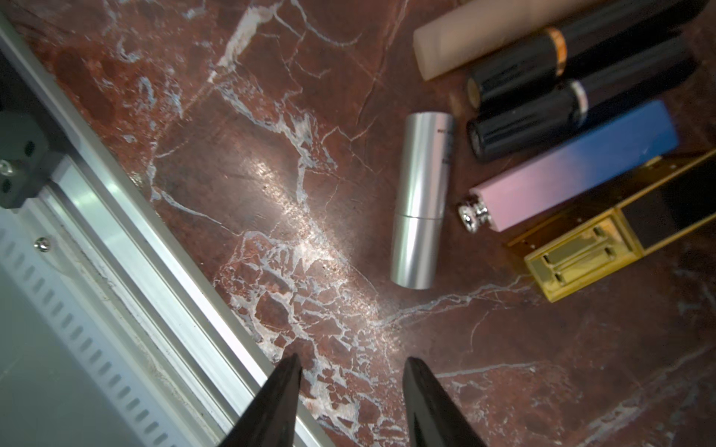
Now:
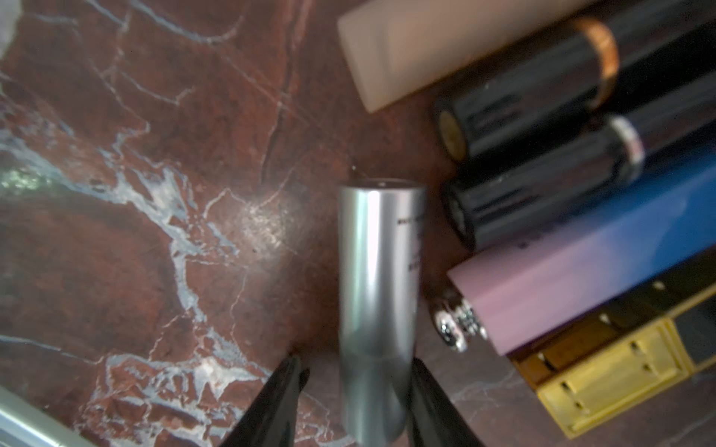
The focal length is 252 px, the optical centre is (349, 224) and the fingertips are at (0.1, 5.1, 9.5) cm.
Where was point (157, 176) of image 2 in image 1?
[300, 117]
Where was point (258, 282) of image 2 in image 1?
[345, 188]
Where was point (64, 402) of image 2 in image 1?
[212, 261]
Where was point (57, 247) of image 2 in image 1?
[238, 157]
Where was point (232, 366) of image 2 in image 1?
[319, 248]
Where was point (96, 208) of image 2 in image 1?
[264, 135]
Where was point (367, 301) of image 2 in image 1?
[415, 182]
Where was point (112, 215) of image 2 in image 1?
[271, 139]
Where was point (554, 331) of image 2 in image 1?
[538, 224]
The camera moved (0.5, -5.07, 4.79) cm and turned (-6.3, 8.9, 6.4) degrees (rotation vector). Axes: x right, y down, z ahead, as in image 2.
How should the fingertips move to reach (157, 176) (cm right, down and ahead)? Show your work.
Match in image 1: (300, 117)
Lens distortion: small, but non-square pixels can throw off triangulation
Depth ≈ 7.7 cm
Right of the camera = (x - centre x) × depth / focal length = (157 - 349) × 7.7 / 252 = -5.9 cm
Down from the camera = (y - centre y) × depth / focal length = (176 - 224) × 7.7 / 252 = -1.5 cm
Offset = (right, down, depth) - fingertips = (-5.9, -1.5, 7.7) - (0.1, 5.1, 9.5) = (-6.0, -6.6, -1.8) cm
Is that point where the fingertips would close? no
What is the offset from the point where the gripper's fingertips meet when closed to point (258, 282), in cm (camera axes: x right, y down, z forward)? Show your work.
Match in image 1: (345, 188)
Lens distortion: small
Without the rotation = (345, 188) rotated by (6.3, -8.9, -6.4) degrees = (299, 161)
Shift in y = 161 - 282 = -121 px
Pixels from centre = 161 - 224 = -63 px
Depth = (focal length × move down - pixels from centre × move ahead) / shift = (252 × (-5.07) - (-63) × 4.79) / (-121) = (-1277.64 - (-301.77)) / (-121) = -975.87 / (-121) = 8.1 cm
Right of the camera = (x - centre x) × depth / focal length = (258 - 349) × 8.1 / 252 = -2.9 cm
Down from the camera = (y - centre y) × depth / focal length = (282 - 224) × 8.1 / 252 = 1.9 cm
Offset = (right, down, depth) - fingertips = (-2.9, 1.9, 8.1) - (0.1, 5.1, 9.5) = (-3.0, -3.2, -1.4) cm
Is that point where the fingertips would close? no
